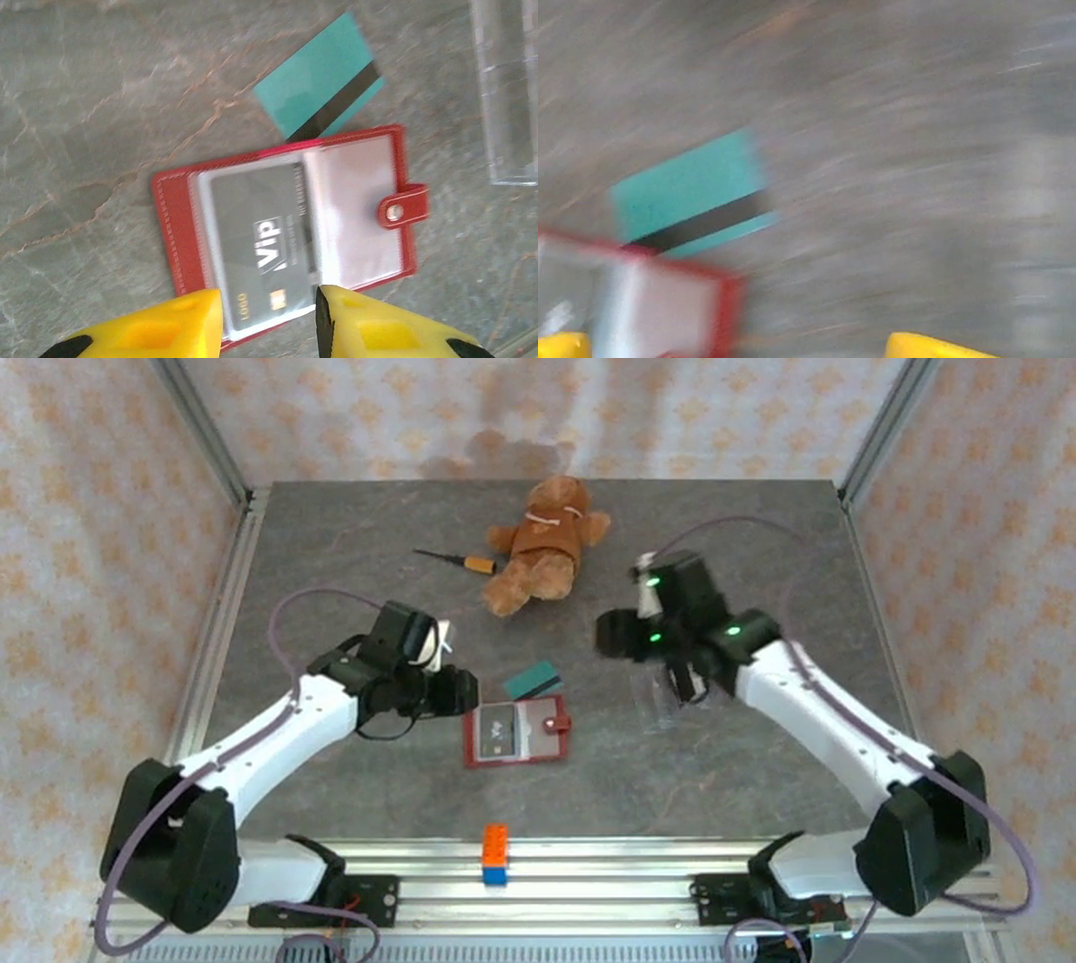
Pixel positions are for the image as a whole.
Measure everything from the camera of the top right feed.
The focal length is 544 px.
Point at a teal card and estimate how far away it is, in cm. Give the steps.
Position in the image: (697, 194)
Edges: (674, 158), (708, 247)
Apparent span = √((708 - 674)² + (247 - 158)²) = 95 px
Real span ≈ 5.3 cm
Depth = focal length × real span / apparent span = 544 × 5.3 / 95 = 30.3 cm
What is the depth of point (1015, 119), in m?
0.242
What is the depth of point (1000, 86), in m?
0.247
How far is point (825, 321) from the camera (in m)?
0.257
